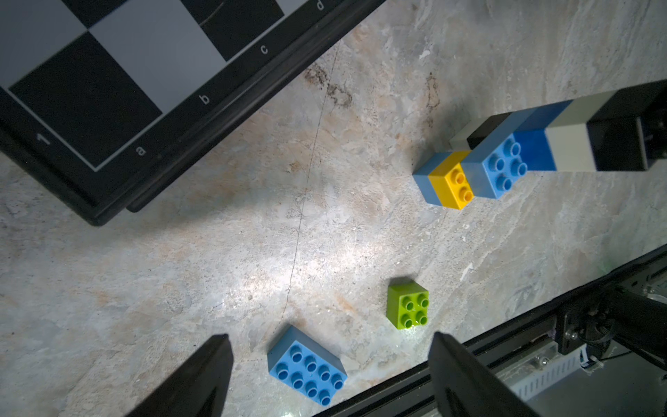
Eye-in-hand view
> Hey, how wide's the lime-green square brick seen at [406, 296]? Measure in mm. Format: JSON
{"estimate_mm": 37}
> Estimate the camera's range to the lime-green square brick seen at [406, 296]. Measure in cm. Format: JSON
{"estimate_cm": 20.8}
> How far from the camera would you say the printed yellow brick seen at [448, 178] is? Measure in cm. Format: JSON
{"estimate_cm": 17.9}
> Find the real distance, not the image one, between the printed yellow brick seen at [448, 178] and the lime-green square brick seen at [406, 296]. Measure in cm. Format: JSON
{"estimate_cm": 10.1}
